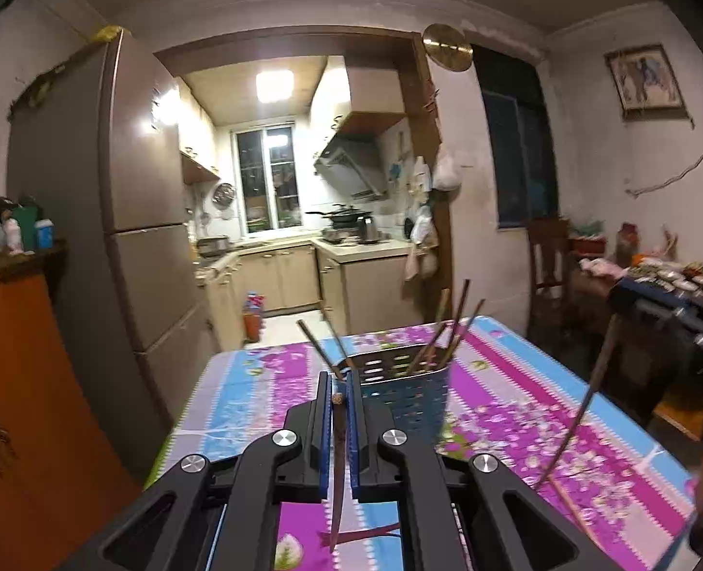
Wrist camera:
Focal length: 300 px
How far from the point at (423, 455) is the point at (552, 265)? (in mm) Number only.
2188
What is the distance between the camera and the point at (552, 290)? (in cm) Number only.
178.5
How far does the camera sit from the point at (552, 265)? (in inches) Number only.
68.6
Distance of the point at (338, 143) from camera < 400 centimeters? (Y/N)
Y
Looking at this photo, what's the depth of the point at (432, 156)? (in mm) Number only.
1499
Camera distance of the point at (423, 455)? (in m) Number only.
0.067
